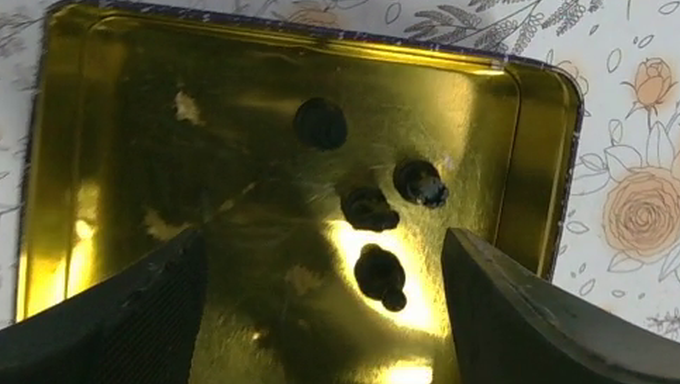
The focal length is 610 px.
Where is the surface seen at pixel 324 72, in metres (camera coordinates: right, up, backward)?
(-0.006, 0.046, -0.231)

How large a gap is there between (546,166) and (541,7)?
7.1 centimetres

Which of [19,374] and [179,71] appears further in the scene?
[179,71]

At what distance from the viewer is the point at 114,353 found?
8.4 cm

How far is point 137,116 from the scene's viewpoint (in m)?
0.227

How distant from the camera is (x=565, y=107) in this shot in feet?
0.663

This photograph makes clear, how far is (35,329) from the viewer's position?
85 millimetres

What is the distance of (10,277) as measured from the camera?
9.38 inches

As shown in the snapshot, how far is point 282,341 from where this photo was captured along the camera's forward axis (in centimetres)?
25.3

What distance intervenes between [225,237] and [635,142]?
0.571ft

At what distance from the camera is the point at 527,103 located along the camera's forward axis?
234 mm

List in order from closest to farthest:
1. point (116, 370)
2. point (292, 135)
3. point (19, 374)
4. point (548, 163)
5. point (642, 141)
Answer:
point (19, 374) → point (116, 370) → point (548, 163) → point (292, 135) → point (642, 141)

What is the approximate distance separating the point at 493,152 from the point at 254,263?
0.347 ft

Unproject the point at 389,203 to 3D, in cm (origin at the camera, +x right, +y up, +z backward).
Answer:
(1.9, -0.4, -24.4)

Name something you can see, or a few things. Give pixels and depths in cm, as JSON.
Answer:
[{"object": "tin", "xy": [59, 148], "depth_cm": 19.7}]

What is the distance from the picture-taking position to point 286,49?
0.227 metres

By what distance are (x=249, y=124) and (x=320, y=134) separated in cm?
2.7

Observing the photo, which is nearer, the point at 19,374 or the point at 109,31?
the point at 19,374
